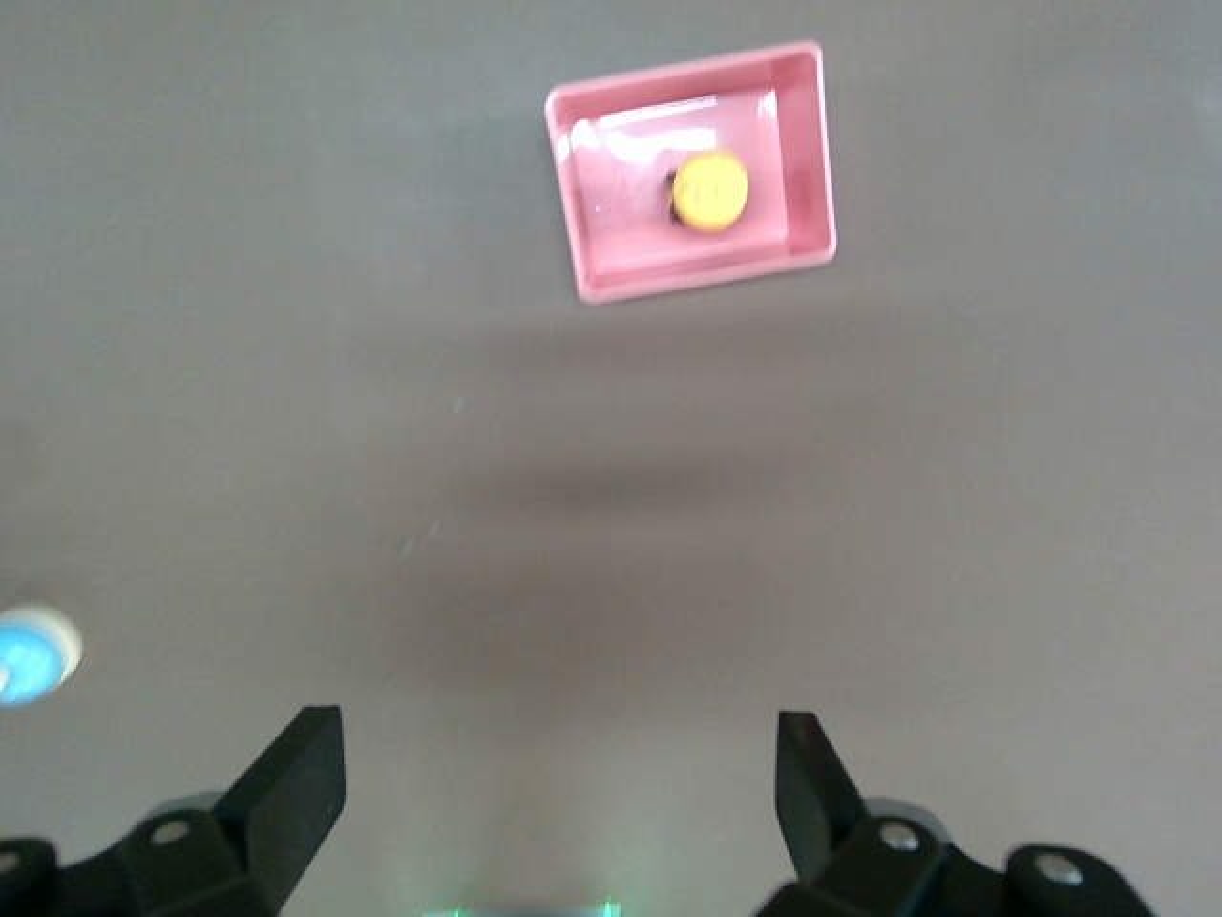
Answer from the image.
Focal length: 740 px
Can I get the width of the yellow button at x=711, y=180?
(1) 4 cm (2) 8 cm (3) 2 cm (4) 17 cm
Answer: 1
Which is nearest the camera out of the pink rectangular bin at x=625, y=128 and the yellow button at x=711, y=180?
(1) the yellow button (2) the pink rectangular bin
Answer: 1
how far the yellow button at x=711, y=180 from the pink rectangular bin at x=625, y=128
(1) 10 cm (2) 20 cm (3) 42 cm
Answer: 1
